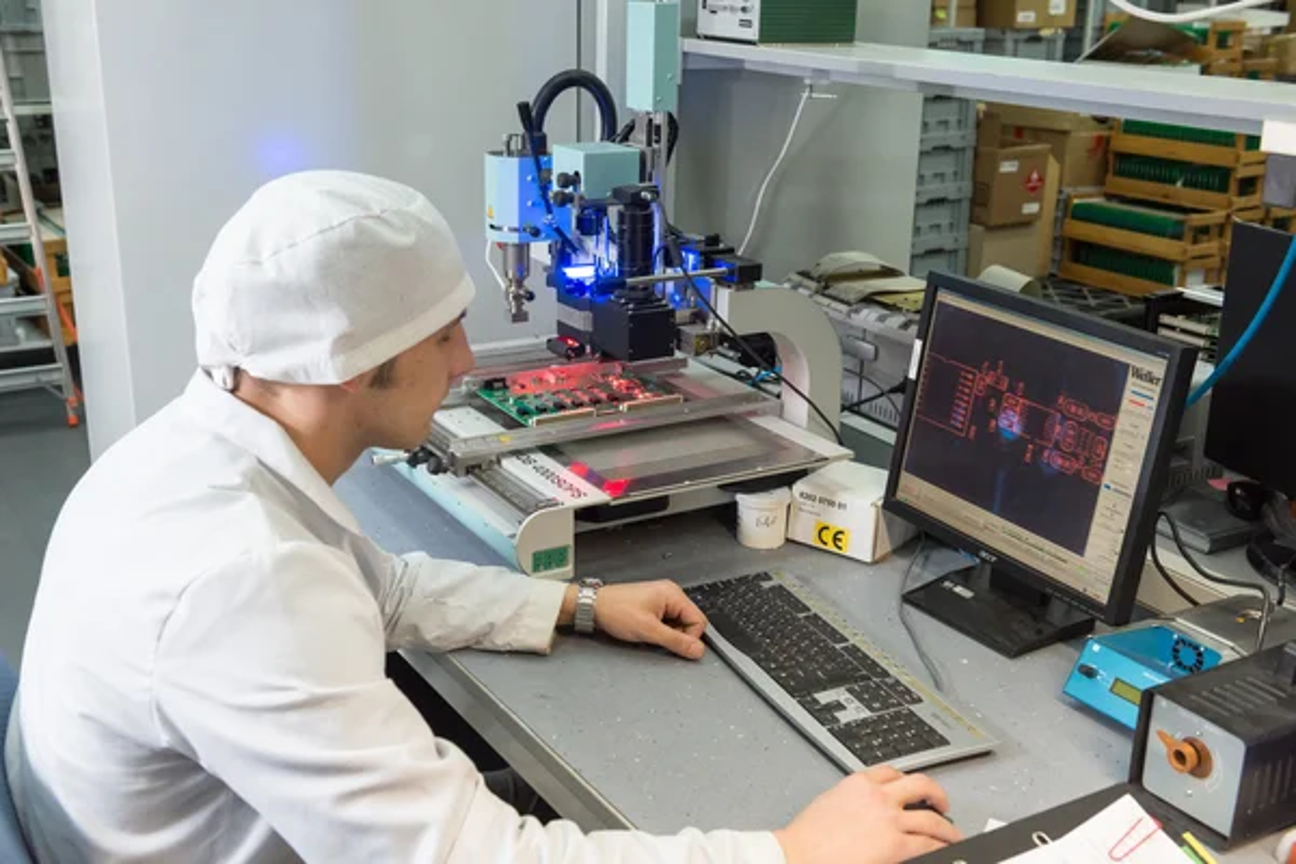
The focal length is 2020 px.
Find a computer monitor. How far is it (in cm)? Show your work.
Position in the image: (1033, 461)
Edge pixels: (1033, 301), (1037, 646)
Span in pixels = sqrt((1037 - 1033)**2 + (646 - 301)**2) = 345 px
Actual span ~ 39.2 cm
Depth = focal length * actual span / span in pixels = 2020 * 39.2 / 345 = 229.5 cm
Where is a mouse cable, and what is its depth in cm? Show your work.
Position in the image: (910, 625)
Edge pixels: (919, 536), (938, 692)
Span in pixels = sqrt((938 - 919)**2 + (692 - 536)**2) = 157 px
Actual span ~ 19.8 cm
Depth = focal length * actual span / span in pixels = 2020 * 19.8 / 157 = 254.8 cm
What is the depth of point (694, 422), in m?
2.673
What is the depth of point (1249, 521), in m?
2.487
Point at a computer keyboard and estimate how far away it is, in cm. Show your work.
Position in the image: (830, 677)
Edge pixels: (696, 586), (955, 759)
Span in pixels = sqrt((955 - 696)**2 + (759 - 586)**2) = 311 px
Actual span ~ 34.2 cm
Depth = focal length * actual span / span in pixels = 2020 * 34.2 / 311 = 222.1 cm
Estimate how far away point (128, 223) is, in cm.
283.2
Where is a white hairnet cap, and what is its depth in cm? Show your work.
Position in the image: (327, 279)
Edge pixels: (195, 320), (454, 243)
Span in pixels = sqrt((454 - 195)**2 + (320 - 243)**2) = 270 px
Actual span ~ 26.2 cm
Depth = focal length * actual span / span in pixels = 2020 * 26.2 / 270 = 196.0 cm
